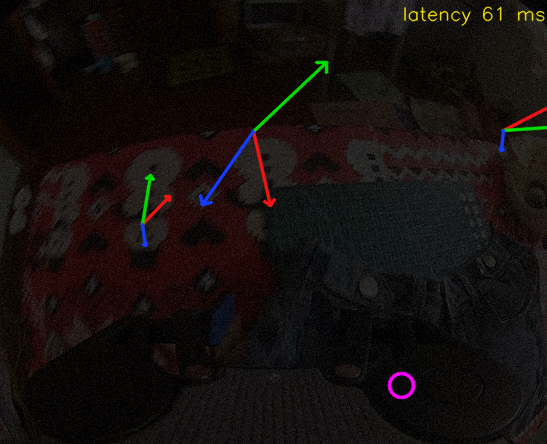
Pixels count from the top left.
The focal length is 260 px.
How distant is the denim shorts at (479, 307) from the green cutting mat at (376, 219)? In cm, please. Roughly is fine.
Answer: 16 cm
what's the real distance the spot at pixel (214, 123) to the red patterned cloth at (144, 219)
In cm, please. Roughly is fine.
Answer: Straight line: 82 cm.
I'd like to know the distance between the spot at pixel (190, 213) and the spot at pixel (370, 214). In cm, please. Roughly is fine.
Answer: Around 18 cm.
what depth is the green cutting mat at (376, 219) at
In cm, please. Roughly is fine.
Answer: The depth is 25 cm.
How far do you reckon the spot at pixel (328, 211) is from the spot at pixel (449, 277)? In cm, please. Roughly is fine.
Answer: Just about 15 cm.
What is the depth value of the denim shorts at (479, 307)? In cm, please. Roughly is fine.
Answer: I'd estimate 20 cm.
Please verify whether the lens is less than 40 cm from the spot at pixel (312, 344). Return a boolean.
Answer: true
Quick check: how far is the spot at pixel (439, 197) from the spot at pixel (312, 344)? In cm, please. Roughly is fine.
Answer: Around 23 cm.
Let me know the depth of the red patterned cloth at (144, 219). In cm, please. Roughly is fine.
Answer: The red patterned cloth at (144, 219) sits about 24 cm away.
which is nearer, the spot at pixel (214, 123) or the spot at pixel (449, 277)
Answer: It looks like the spot at pixel (449, 277) is nearer.
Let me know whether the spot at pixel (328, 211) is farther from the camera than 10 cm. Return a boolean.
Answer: true
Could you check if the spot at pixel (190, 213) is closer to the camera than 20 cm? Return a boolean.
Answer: false
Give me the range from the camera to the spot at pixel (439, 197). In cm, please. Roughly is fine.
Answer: Its depth is about 27 cm.
